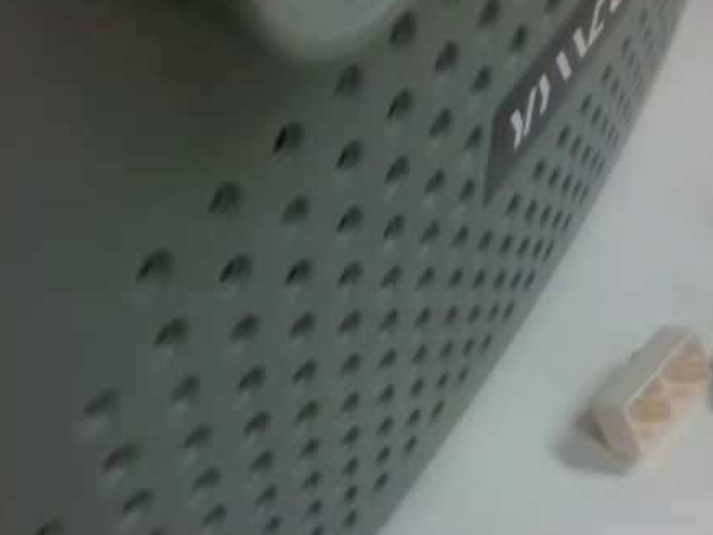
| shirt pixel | No shirt in view. |
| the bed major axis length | Not found. |
